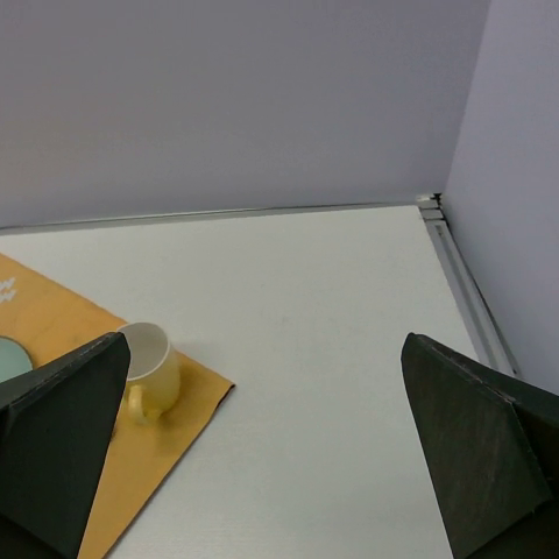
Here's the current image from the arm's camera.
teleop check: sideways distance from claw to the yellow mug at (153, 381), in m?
left 0.118 metres
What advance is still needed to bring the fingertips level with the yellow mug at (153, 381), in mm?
about 158 millimetres
